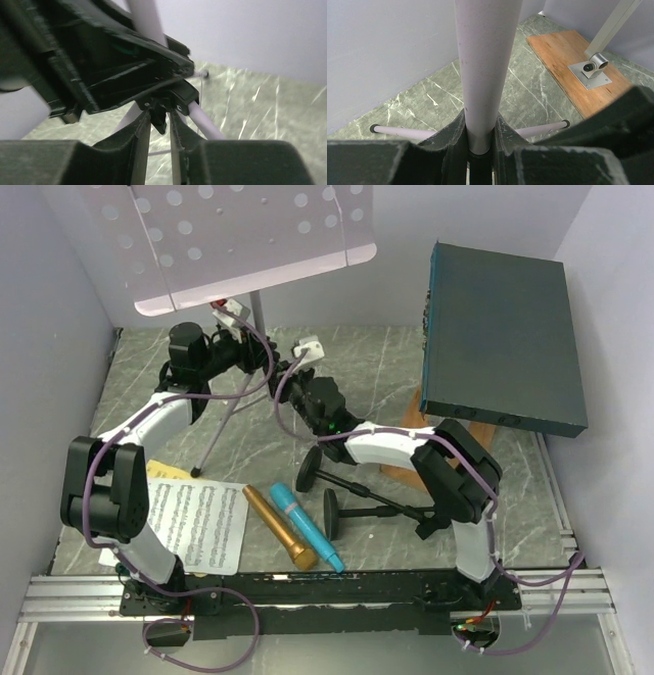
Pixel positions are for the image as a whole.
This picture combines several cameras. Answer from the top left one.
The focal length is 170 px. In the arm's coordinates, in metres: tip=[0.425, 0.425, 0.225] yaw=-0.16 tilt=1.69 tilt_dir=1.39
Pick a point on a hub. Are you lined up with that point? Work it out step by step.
Hub: at (158, 120)
Going straight down, the gripper lands at: (160, 112)
Error right in the picture: about -0.001 m
Error up in the picture: about -0.008 m
Picture right, in the arm's axes = (cos(yaw), sin(yaw)) = (cos(-0.16), sin(-0.16)) = (0.987, -0.159)
Picture up, in the arm's axes = (-sin(yaw), cos(yaw)) = (0.159, 0.987)
Move = error right * picture right + error up * picture up = -0.001 * (0.987, -0.159) + (-0.008) * (0.159, 0.987) = (-0.002, -0.008) m
Goal = tip + move = (0.425, 0.425) + (-0.002, -0.008) = (0.423, 0.417) m
Length of the move = sqrt((-0.002)^2 + (-0.008)^2) = 0.008 m
Lined up (within 0.02 m)? 0.008 < 0.02, so yes
